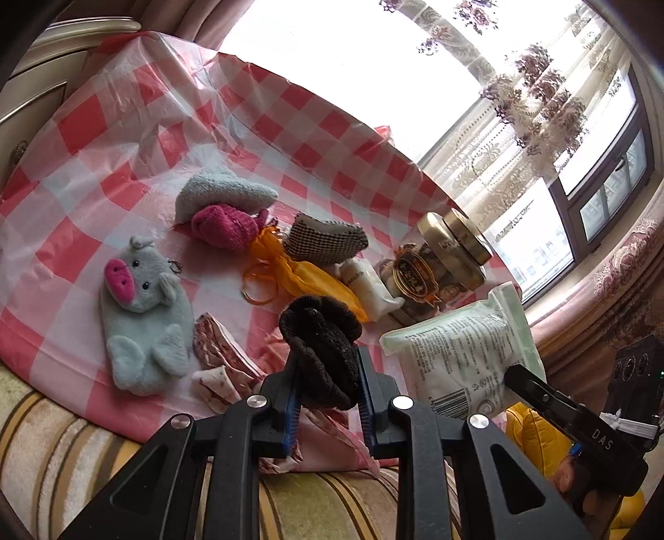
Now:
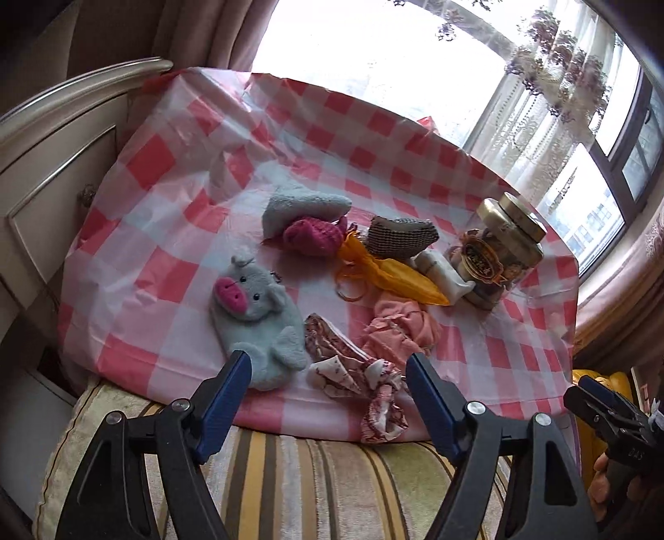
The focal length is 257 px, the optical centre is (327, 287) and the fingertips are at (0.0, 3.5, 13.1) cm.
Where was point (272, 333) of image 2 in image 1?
[157, 330]
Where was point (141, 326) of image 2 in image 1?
[34, 303]
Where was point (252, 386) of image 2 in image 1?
[125, 388]
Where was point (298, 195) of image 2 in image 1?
[220, 179]
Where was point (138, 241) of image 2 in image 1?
[50, 208]
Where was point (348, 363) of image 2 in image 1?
[237, 377]
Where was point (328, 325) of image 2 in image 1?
[219, 328]
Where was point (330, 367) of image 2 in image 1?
[215, 379]
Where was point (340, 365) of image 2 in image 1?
[226, 378]
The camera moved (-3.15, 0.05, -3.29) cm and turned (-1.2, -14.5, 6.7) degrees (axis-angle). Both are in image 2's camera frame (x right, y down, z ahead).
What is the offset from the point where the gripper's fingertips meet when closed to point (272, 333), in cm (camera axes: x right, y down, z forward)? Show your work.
In image 1: (157, 330)
Lens distortion: too large to triangulate
Depth ≈ 22.0 cm
Right of the camera = (x - centre x) × depth / focal length = (272 - 327) × 22.0 / 257 = -4.7 cm
Down from the camera = (y - centre y) × depth / focal length = (333 - 287) × 22.0 / 257 = 3.9 cm
From the fingertips = (right, down, depth) - fingertips = (-4.7, 3.9, 22.0) - (0.0, 3.5, 13.1) = (-4.7, 0.4, 8.9) cm
Between the fingers? no
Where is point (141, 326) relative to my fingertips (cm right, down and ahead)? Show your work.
In image 1: (34, 303)
Lens distortion: too large to triangulate
Depth ≈ 18.6 cm
Right of the camera ≈ -16.9 cm
Down from the camera ≈ 3.5 cm
From the fingertips = (right, down, depth) - fingertips = (-16.9, 3.5, 18.6) - (0.0, 3.5, 13.1) = (-16.9, 0.0, 5.5) cm
Between the fingers? no
